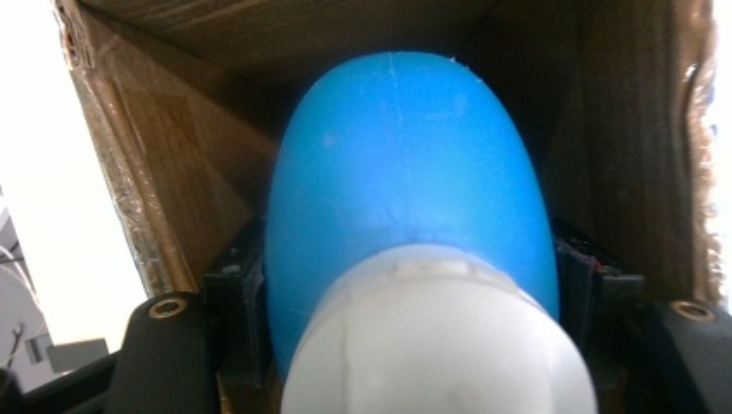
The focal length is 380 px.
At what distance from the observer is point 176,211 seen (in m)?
0.076

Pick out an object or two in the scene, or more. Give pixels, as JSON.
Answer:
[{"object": "blue bottle", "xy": [406, 164]}, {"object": "white cap", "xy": [441, 337]}]

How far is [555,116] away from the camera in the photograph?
10.1 cm

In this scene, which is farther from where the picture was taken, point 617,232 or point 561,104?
point 561,104

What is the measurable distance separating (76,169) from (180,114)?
0.228m

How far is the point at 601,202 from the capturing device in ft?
0.250

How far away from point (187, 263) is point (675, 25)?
0.296 feet

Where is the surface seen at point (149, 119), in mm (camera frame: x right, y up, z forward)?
(-42, 17, 72)

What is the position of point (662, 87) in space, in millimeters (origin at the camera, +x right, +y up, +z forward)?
(52, 21, 65)

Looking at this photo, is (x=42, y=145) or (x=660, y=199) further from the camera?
(x=42, y=145)

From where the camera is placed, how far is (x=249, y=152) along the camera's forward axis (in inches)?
3.93

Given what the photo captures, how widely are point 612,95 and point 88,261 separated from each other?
314mm

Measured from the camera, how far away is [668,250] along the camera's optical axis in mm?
64

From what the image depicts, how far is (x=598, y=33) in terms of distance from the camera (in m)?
0.078

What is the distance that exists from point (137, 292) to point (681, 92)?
0.306m

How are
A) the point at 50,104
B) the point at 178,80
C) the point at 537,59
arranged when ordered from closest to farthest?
the point at 178,80 → the point at 537,59 → the point at 50,104

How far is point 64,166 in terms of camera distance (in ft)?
0.823

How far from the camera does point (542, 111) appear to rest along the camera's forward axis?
0.353 ft
